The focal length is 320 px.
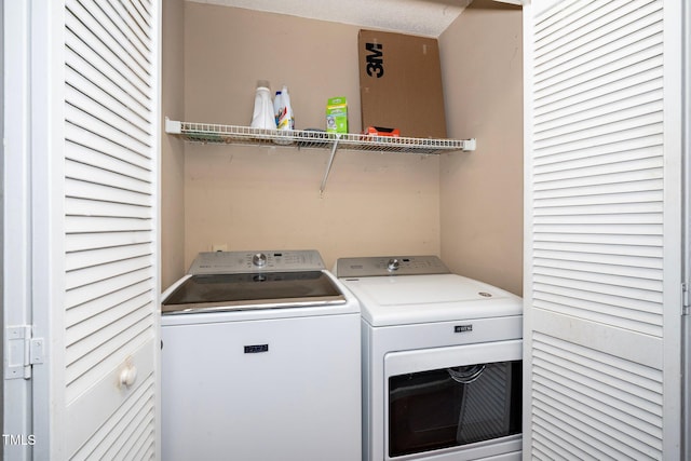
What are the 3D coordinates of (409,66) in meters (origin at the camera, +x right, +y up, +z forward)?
(0.47, 1.20, 2.33)

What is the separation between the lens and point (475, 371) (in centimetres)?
151

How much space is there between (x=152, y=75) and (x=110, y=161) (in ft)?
1.38

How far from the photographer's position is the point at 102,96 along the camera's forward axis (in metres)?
0.82

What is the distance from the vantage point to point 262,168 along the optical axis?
2.19m

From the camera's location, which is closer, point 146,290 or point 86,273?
point 86,273

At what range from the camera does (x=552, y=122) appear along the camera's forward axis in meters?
1.27

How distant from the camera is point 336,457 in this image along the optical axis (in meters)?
1.38

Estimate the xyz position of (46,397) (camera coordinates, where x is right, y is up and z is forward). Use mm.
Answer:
(-612, -343, 652)

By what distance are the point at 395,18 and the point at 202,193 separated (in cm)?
183

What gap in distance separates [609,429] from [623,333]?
344 mm

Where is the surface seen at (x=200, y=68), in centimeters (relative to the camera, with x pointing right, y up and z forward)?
(-96, 107, 210)

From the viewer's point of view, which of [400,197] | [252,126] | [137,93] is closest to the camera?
[137,93]

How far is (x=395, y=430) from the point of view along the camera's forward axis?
4.65 ft

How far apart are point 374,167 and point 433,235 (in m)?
0.72

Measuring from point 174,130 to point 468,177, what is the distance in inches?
71.9

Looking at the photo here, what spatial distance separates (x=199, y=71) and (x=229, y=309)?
166cm

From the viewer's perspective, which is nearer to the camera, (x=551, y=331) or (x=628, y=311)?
(x=628, y=311)

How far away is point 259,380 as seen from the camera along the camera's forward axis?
1297 mm

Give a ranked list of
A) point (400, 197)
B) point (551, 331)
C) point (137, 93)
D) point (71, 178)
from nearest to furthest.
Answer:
point (71, 178) < point (137, 93) < point (551, 331) < point (400, 197)

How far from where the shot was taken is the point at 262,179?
219cm

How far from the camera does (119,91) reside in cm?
91

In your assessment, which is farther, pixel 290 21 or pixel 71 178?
pixel 290 21
